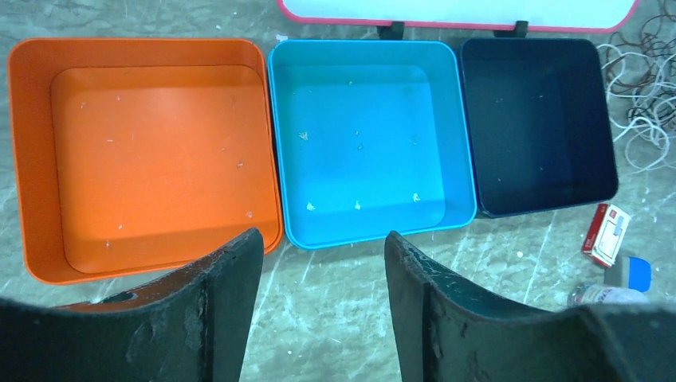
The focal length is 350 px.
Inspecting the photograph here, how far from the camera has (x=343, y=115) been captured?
1.191ft

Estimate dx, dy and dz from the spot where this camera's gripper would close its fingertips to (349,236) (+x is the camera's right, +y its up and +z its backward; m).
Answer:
(0.019, -0.027, -0.206)

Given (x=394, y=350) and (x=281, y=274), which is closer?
(x=281, y=274)

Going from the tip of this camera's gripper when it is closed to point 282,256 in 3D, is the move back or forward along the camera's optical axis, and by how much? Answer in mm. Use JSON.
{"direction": "forward", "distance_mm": 190}

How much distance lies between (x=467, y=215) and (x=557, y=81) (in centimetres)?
24.3

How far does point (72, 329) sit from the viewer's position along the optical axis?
0.144 feet

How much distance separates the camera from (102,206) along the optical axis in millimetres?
303

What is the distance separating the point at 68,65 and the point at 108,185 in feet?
0.359

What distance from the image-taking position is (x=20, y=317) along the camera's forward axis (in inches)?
1.52

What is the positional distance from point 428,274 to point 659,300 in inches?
22.08

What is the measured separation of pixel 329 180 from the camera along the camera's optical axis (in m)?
0.354

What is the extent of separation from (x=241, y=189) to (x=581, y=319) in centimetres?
32.1

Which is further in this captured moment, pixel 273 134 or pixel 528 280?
pixel 528 280

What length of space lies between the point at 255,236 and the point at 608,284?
48.8 centimetres

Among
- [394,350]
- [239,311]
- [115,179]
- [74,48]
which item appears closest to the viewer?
[239,311]

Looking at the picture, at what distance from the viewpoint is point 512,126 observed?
0.416 meters

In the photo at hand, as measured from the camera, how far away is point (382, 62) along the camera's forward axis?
14.50 inches

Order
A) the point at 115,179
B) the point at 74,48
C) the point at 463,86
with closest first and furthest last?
the point at 74,48 < the point at 115,179 < the point at 463,86

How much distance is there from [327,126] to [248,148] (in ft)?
0.274

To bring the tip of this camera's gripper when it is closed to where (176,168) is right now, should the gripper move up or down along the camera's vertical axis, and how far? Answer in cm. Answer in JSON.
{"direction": "up", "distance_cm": 4.1}

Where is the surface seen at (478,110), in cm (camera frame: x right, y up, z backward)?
(16.8, 9.8, -40.5)

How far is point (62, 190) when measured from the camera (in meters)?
0.296

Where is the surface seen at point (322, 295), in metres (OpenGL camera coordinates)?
(-0.015, -0.103, -0.347)

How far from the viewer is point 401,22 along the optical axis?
13.83 inches

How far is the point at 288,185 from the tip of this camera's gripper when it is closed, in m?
0.201

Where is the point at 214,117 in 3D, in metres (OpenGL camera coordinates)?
(-0.119, 0.073, -0.332)
